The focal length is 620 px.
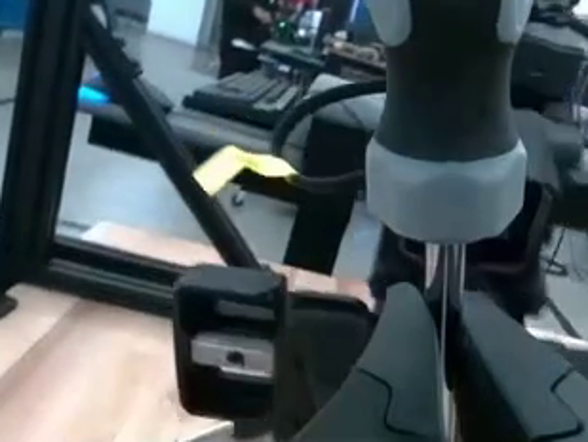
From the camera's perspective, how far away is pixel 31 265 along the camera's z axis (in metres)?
0.550

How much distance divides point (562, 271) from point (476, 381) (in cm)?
417.4

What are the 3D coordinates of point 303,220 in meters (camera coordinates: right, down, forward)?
(0.017, -0.002, 0.892)

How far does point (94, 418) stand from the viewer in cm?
41.4

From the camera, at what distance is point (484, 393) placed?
0.076 m

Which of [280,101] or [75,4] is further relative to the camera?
[280,101]

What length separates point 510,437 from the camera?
0.066 meters

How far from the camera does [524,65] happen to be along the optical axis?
0.223 m

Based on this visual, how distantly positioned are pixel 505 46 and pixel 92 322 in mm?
493

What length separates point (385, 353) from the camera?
3.08 inches

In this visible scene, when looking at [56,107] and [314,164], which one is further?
[314,164]

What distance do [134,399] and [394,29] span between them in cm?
41.1

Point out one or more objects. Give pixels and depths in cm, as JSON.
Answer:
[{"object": "grey-and-black-handled screwdriver", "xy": [440, 42], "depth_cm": 7.3}]

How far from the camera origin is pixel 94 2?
486 millimetres

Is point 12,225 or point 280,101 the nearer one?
point 12,225

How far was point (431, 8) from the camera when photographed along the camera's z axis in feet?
0.236

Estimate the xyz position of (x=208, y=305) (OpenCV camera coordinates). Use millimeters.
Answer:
(-25, 26, 198)

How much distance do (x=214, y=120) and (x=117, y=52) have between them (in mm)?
427
